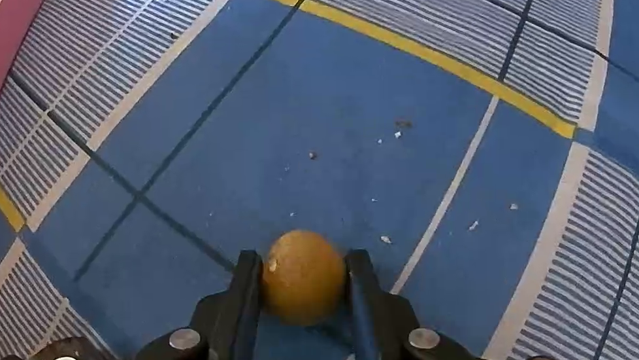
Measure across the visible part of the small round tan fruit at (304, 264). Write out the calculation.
Real span ≈ 2.7 cm
Edges: (296, 324), (309, 231)
Span in the image = sqrt((309 - 296)^2 + (324 - 231)^2) = 94 px
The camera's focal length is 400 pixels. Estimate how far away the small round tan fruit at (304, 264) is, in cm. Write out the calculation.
Depth = focal length * real span / span in the image = 400 * 2.7 / 94 = 11.5 cm
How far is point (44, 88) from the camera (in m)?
0.176
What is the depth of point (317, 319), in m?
0.109
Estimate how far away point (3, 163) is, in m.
0.159
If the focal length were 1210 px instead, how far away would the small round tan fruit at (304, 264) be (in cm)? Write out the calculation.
Depth = focal length * real span / span in the image = 1210 * 2.7 / 94 = 34.8 cm
